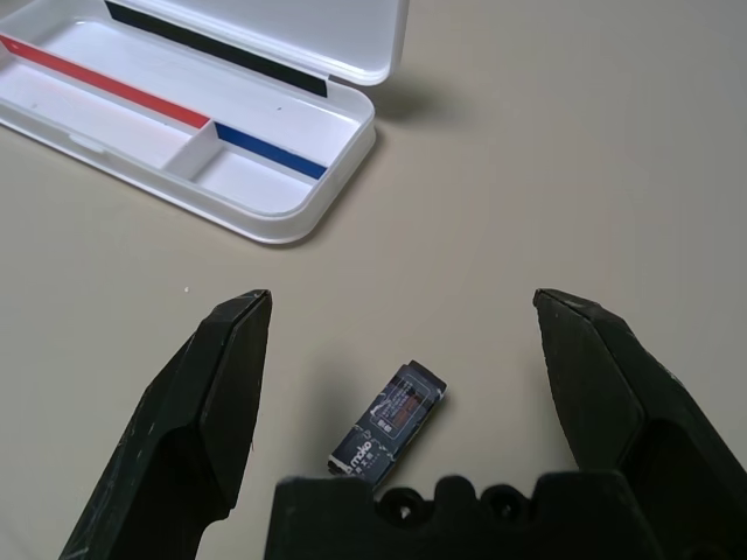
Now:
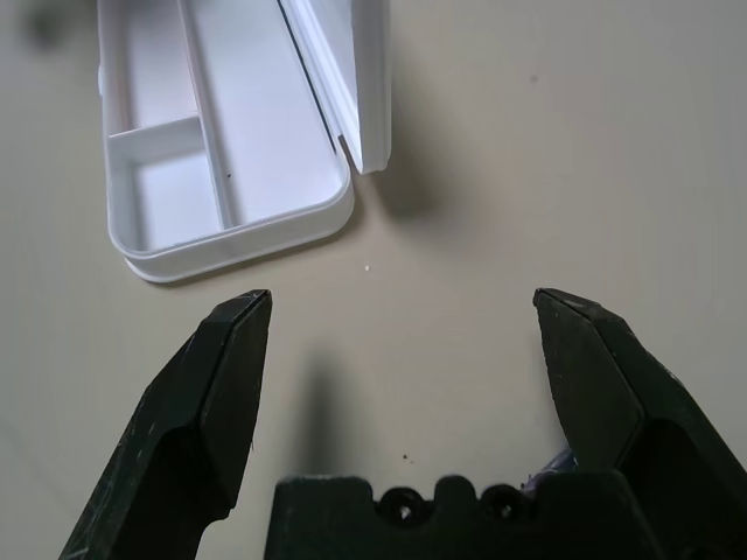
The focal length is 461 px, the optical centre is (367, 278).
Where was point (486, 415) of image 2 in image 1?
[318, 402]
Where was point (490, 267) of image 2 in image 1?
[309, 271]
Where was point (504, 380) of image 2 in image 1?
[331, 368]
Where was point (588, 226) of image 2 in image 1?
[389, 220]
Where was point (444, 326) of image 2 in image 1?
[272, 331]
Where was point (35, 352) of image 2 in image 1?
out of view
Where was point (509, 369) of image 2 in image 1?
[334, 356]
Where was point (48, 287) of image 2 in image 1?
out of view
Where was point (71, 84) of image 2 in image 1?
out of view
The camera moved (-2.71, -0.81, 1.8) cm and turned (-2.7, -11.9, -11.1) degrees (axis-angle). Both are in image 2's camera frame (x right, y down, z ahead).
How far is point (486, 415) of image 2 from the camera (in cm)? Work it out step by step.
In image 1: (318, 402)
Lens distortion: small
With the camera's turn undone = (318, 402) rotated by (2.7, 11.9, 11.1) degrees = (393, 376)
Parallax in x = 393 - 486 = -93 px
Pixels from centre = 393 - 367 = 26 px
Depth = (focal length * move right - pixels from centre * move ahead) / parallax = (461 * (-2.71) - 26 * 1.8) / (-93) = (-1249.31 - 46.8) / (-93) = -1296.11 / (-93) = 13.9 cm
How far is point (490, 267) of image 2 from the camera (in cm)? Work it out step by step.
In image 1: (309, 271)
Lens distortion: small
With the camera's turn undone = (309, 271) rotated by (2.7, 11.9, 11.1) degrees = (409, 248)
Parallax in x = 409 - 490 = -81 px
Pixels from centre = 409 - 367 = 42 px
Depth = (focal length * move right - pixels from centre * move ahead) / parallax = (461 * (-2.71) - 42 * 1.8) / (-81) = (-1249.31 - 75.6) / (-81) = -1324.91 / (-81) = 16.4 cm
